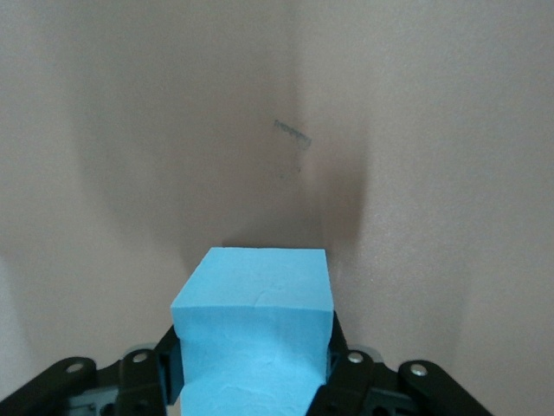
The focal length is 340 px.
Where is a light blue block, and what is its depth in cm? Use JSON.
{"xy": [253, 309], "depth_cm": 11.8}
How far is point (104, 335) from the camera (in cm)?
20.6
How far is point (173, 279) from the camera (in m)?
0.189
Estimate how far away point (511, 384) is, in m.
0.183
